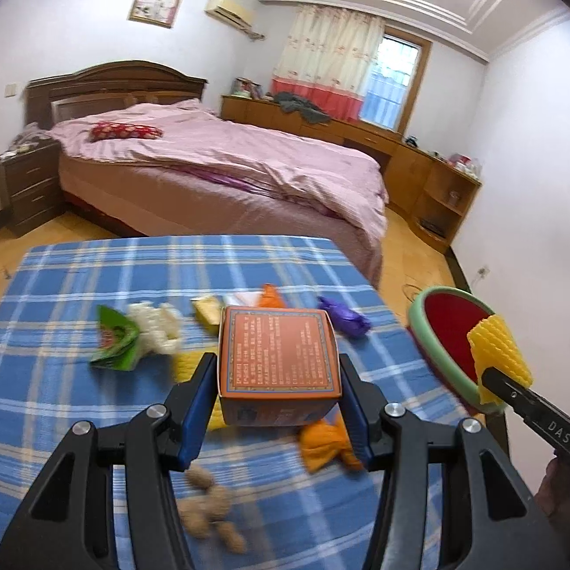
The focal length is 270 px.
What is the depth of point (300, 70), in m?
2.646
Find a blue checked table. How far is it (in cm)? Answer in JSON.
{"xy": [63, 329], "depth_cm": 22.5}
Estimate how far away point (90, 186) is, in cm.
113.1
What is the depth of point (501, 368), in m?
0.161
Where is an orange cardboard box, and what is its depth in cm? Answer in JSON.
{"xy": [278, 351], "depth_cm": 10.8}
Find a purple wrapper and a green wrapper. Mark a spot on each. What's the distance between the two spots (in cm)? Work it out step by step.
Purple wrapper: pixel (346, 318), depth ≈ 31.5 cm
Green wrapper: pixel (116, 342), depth ≈ 22.0 cm
Offset across the image ≈ 23.6 cm
Depth offset = 31.5 − 22.0 = 9.5 cm
Total distance = √(offset across the image² + depth offset²) = √(23.6² + 9.5²) = 25.4 cm
